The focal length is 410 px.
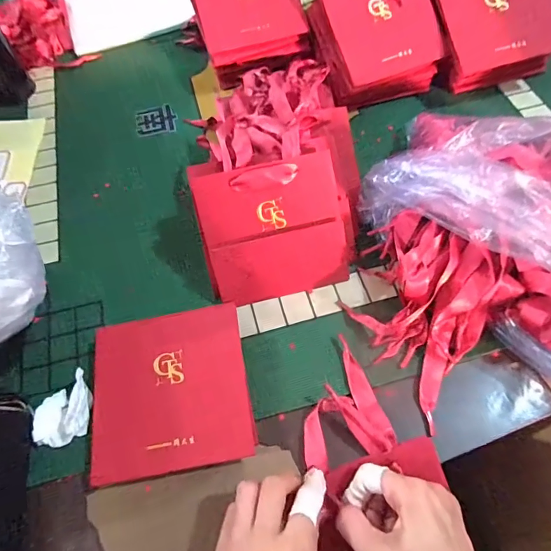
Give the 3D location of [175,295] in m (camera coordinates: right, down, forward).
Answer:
(-0.113, 0.023, 0.459)

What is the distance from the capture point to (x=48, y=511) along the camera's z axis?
0.356 m

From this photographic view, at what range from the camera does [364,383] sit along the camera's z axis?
39.0 centimetres

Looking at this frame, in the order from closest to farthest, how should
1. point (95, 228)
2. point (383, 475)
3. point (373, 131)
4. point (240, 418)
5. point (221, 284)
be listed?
1. point (383, 475)
2. point (240, 418)
3. point (221, 284)
4. point (95, 228)
5. point (373, 131)

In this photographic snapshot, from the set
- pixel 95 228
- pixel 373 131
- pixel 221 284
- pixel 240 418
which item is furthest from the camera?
pixel 373 131

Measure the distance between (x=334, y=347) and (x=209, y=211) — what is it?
0.186 metres

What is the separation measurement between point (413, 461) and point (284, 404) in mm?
123

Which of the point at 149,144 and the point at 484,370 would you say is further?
the point at 149,144

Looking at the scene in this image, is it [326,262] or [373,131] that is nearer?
[326,262]

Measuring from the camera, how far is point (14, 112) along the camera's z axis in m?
0.584

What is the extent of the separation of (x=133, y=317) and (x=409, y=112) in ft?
1.478

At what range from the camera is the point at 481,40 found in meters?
0.533

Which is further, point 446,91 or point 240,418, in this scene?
point 446,91

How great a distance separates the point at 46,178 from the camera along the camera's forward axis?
52.4 centimetres

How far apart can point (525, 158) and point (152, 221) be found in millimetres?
408

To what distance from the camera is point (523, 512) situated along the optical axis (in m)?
0.449

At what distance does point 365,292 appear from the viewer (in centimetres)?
43.8

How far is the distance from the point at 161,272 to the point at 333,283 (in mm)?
199

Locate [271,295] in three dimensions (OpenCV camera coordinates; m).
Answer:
(-0.004, 0.021, 0.428)

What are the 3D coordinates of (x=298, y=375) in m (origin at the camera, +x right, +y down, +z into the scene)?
(0.022, 0.099, 0.402)

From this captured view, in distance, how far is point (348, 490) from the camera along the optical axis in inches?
13.22

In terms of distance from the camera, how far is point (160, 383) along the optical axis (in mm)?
377

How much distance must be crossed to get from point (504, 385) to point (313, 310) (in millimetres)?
196
